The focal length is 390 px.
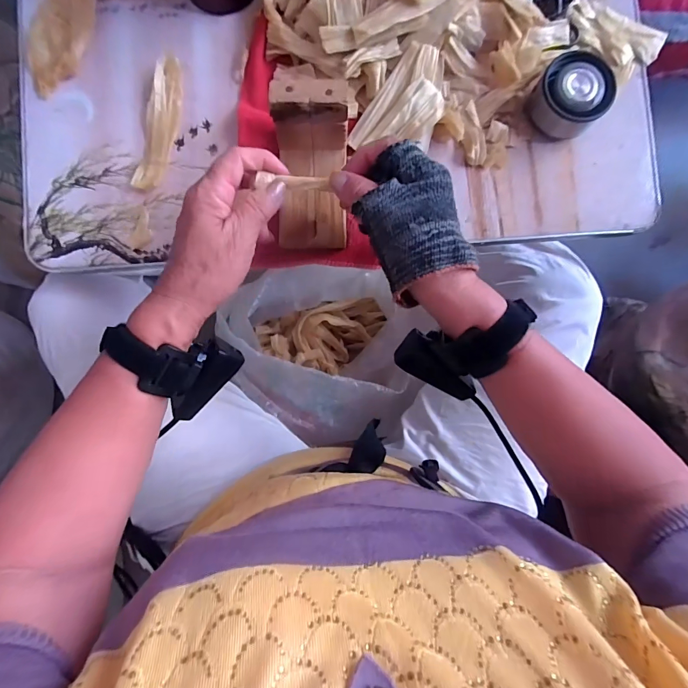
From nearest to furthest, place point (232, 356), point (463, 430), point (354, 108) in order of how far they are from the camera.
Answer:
1. point (232, 356)
2. point (354, 108)
3. point (463, 430)

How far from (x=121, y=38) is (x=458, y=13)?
31.4 cm

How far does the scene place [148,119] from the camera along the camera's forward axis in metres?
0.362

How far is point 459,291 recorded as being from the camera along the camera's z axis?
0.860ft

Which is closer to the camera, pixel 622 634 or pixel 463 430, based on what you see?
pixel 622 634

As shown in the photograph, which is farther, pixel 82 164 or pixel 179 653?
pixel 82 164

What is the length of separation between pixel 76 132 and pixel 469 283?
389mm

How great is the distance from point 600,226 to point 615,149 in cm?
7.8

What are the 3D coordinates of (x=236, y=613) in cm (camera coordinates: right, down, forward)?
(-5.0, 12.5, 18.0)

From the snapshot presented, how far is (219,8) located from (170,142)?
0.444ft

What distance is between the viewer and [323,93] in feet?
0.940

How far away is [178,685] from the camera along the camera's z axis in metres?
0.158

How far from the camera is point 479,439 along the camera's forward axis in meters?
0.426

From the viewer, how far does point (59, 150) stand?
368 millimetres

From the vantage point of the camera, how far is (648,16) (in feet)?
2.340

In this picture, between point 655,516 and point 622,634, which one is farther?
point 655,516

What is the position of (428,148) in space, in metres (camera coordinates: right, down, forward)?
(0.081, -0.187, 0.368)

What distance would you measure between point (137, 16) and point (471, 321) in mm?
427

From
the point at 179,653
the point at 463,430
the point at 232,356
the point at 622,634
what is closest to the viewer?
the point at 179,653

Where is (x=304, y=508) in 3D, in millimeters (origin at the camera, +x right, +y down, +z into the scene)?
(-27, 111, 261)

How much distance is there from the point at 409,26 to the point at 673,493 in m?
0.412

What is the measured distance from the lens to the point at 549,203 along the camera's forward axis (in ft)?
1.210

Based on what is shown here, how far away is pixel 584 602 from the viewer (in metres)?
0.205
